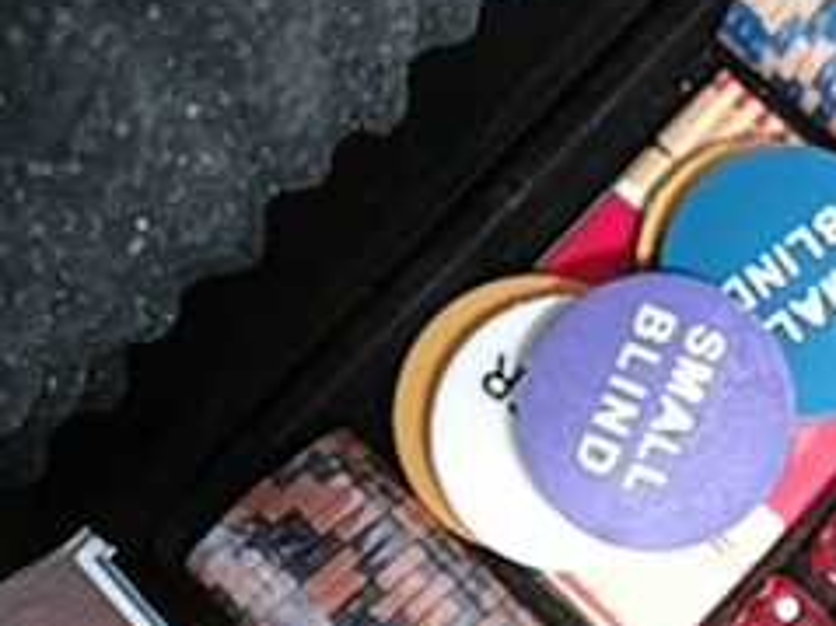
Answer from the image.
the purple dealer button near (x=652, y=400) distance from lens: 7 inches
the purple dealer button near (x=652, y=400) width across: 2 inches
